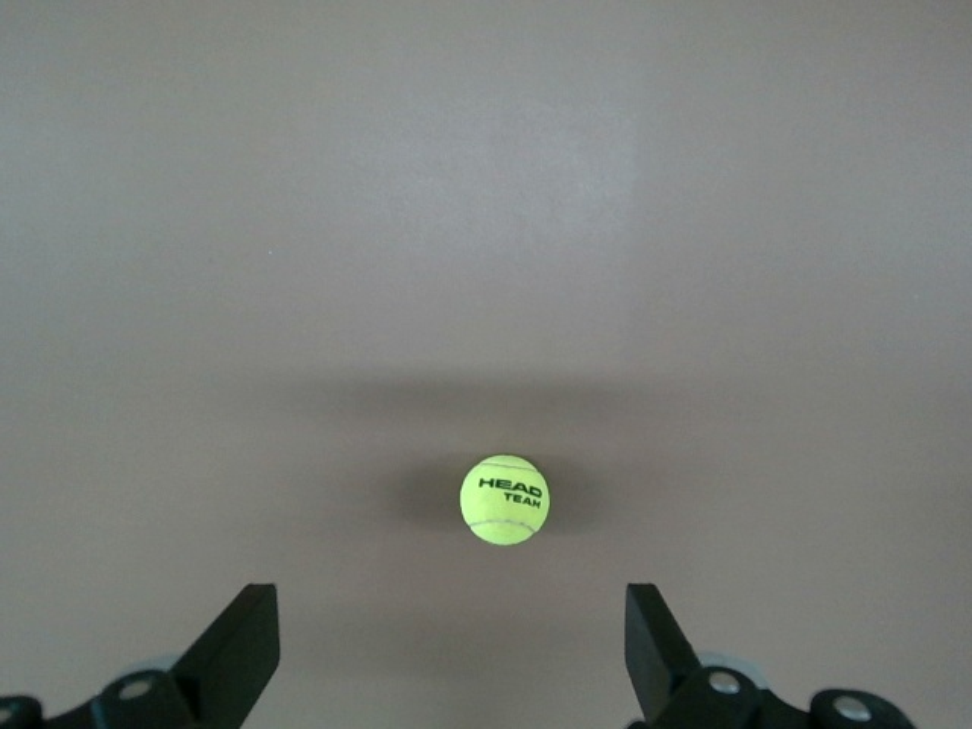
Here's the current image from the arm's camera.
(1) If I wanted my jaws lined up with the tennis ball at [504, 497], how far would I slide sideways? No need to be exact.
Solution: 2 cm right
(2) Quick check: fingertips to the tennis ball at [504, 497], along the approach axis, how far? No need to be exact.
Solution: 25 cm
